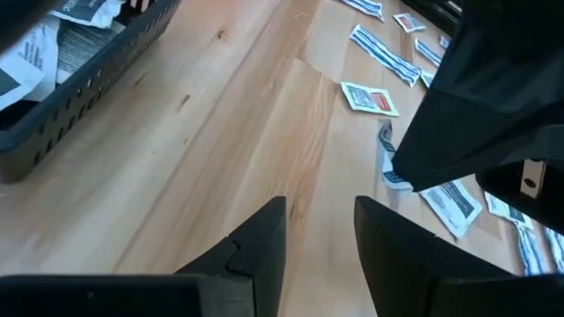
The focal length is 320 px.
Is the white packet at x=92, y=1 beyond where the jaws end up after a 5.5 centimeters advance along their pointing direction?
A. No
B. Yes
B
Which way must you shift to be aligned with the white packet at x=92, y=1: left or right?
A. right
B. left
B
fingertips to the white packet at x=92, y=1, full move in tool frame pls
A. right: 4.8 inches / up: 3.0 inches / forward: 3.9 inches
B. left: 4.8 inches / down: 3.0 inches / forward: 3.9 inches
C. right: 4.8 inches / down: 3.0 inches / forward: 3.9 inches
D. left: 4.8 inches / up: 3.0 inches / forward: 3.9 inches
D
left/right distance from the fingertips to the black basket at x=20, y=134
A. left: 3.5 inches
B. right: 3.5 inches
A
